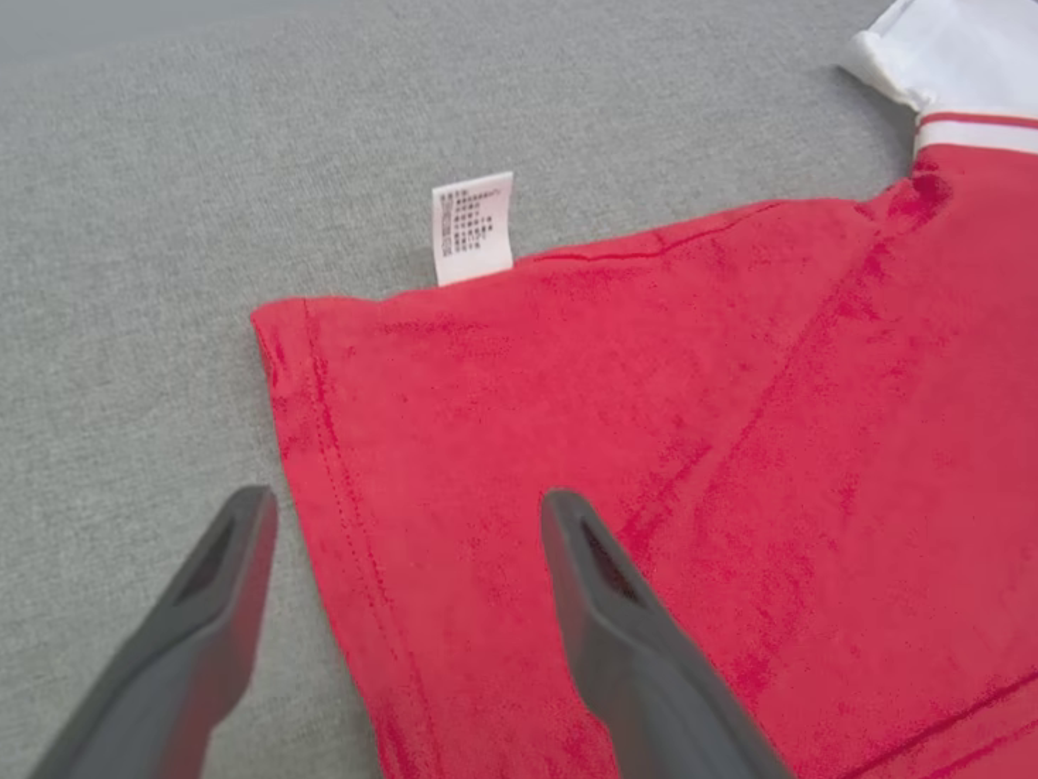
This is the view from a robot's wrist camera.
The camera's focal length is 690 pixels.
[request] Measured side to side, is the white care label at x=473, y=229 larger than 5 centimetres?
[reply] no
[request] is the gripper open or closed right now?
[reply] it's open
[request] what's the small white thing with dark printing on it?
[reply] it's a fabric care label.
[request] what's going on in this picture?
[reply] a gripper is held over a red garment with a white part and a small printed tag, lying on a grey fabric-like surface.
